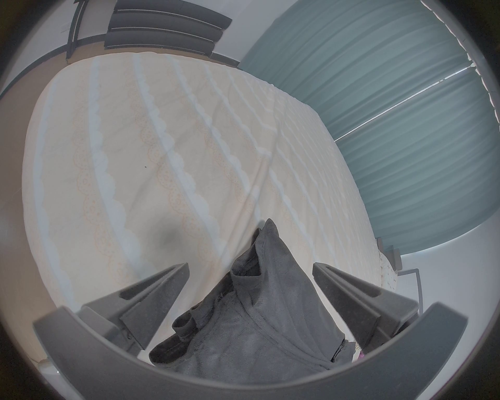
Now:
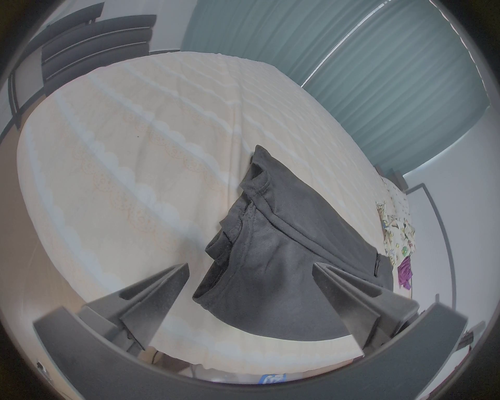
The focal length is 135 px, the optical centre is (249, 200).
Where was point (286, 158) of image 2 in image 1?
[293, 233]
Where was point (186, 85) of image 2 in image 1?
[224, 113]
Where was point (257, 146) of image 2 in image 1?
[268, 220]
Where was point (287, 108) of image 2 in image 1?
[315, 168]
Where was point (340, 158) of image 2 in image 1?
[347, 233]
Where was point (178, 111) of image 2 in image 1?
[201, 147]
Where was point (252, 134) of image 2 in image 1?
[270, 197]
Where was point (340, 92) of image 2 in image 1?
[369, 158]
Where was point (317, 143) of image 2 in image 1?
[330, 215]
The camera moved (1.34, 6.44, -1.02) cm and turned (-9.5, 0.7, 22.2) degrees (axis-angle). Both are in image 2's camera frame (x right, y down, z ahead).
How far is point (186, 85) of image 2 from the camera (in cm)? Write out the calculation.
Match in image 1: (224, 113)
Lens distortion: too large to triangulate
Estimated depth ~ 20.2 cm
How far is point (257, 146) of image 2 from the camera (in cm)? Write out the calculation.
Match in image 1: (268, 220)
Lens distortion: small
With the camera's turn undone = (268, 220) rotated by (9.5, -0.7, -22.2) degrees = (268, 190)
Parallax in y = 190 - 146 = 44 px
Pixels from centre = 190 - 200 = -10 px
Depth = (focal length * move down - pixels from centre * move ahead) / parallax = (135 * 6.44 - (-10) * (-1.02)) / 44 = (869.4 - 10.2) / 44 = 859.2 / 44 = 19.5 cm
